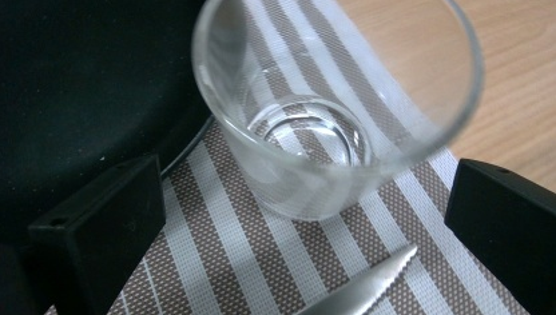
distance between the spot at (171, 108) and the serrated knife seen at (369, 286) (mm): 127
the spot at (123, 151) distance to camera (mm): 139
the spot at (540, 42) ↔ the spot at (123, 151) distance (mm): 259
nearer item, the spot at (171, 108) vs the spot at (529, 211): spot at (529, 211)
distance from the spot at (529, 211) to the spot at (114, 152) (mm): 155
